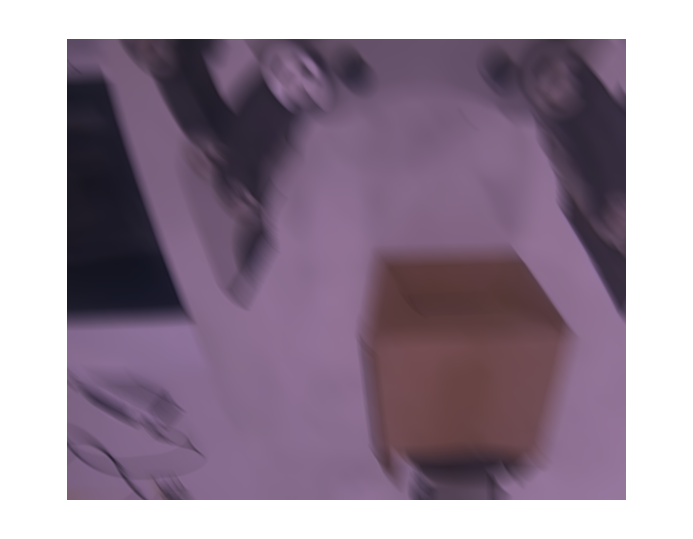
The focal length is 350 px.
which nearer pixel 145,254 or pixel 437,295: pixel 437,295
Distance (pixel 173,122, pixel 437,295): 155 mm
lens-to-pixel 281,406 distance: 275 mm
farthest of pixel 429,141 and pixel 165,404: pixel 165,404
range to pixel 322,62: 63 mm
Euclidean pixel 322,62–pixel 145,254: 630 mm
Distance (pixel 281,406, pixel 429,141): 220 mm
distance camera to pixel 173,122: 194 mm
